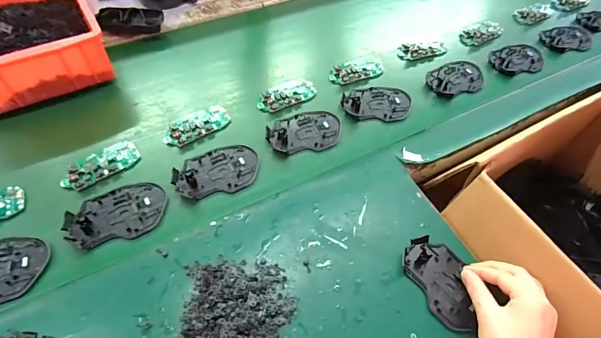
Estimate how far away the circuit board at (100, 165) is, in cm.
48.4
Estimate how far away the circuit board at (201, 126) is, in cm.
53.5
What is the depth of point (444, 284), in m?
0.414
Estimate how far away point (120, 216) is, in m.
0.442
